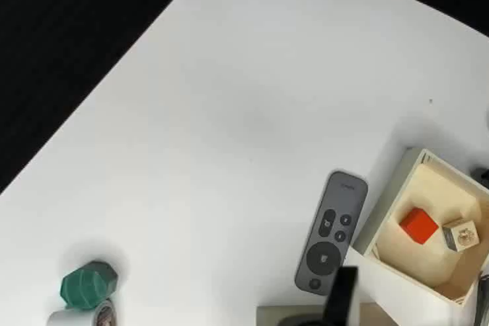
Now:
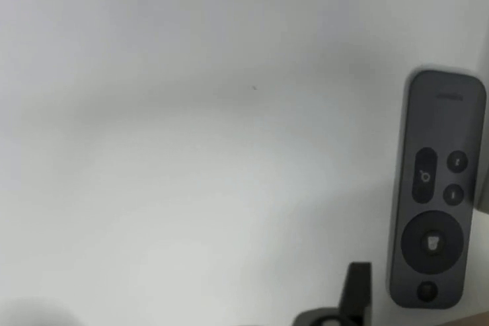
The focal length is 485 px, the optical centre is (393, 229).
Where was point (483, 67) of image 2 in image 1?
[370, 176]
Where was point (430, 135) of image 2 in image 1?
[334, 203]
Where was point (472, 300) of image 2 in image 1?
hidden
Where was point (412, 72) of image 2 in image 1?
[332, 171]
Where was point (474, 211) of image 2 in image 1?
[349, 248]
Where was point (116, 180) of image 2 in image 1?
[168, 188]
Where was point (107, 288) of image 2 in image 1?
[145, 242]
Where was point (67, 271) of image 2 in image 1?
[128, 228]
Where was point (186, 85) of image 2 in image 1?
[217, 151]
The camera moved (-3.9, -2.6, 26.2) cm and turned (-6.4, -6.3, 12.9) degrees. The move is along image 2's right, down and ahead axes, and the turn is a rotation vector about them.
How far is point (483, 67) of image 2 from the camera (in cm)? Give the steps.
In image 1: (370, 176)
Lens distortion: small
Without the rotation = (370, 176) rotated by (6.4, 6.3, -12.9) degrees = (405, 121)
Shift in x = 405 − 483 = -78 px
Pixels from centre = 405 − 393 = 12 px
Depth = (focal length × move right − pixels from centre × move ahead) ÷ shift = (485 × (-3.9) − 12 × 26.2) ÷ (-78) = (-1891.5 − 314.4) ÷ (-78) = -2205.9 ÷ (-78) = 28.3 cm
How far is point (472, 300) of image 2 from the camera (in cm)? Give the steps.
In image 1: hidden, so can't triangulate
Estimated depth ≈ 31.0 cm
